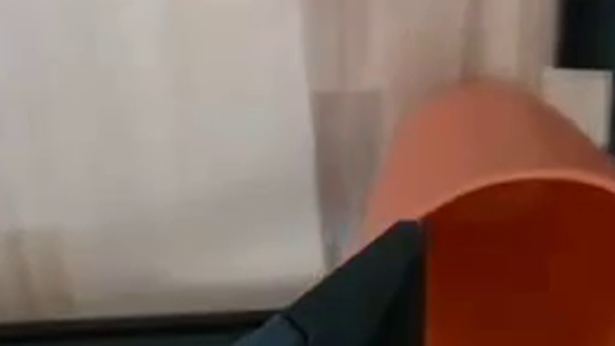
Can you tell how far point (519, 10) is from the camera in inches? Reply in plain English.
Approximately 9.4 in.

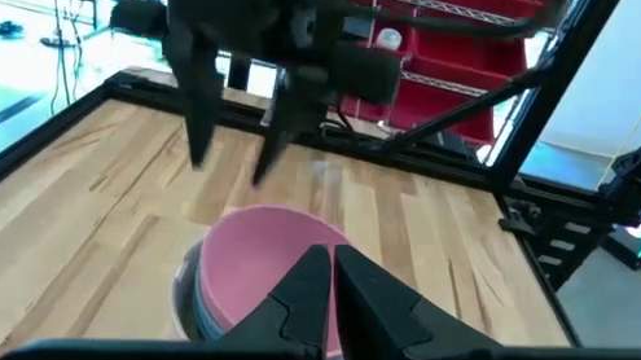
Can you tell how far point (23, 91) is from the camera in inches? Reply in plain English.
Approximately 94.0 in.

